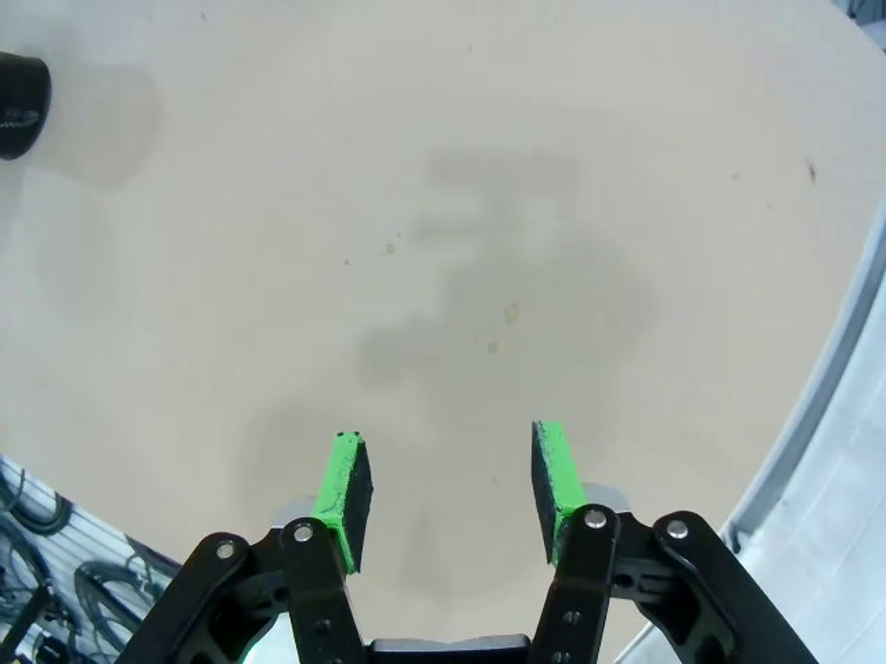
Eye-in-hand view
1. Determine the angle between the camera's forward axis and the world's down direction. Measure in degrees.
14°.
